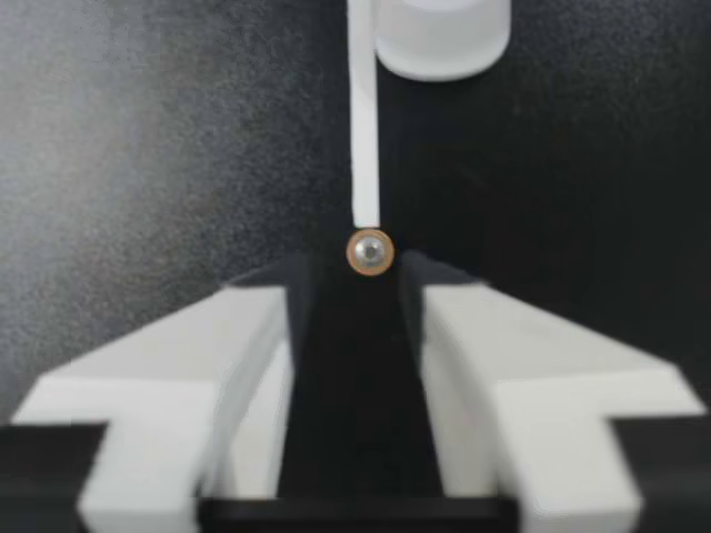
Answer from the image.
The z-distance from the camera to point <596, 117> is 25.2 cm.
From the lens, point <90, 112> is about 25.8 cm away.
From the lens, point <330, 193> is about 25.7 cm away.
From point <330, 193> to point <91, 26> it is 10.6 cm.
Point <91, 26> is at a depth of 25.7 cm.
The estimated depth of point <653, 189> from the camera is 25.3 cm.
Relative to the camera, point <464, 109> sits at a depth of 25.4 cm.
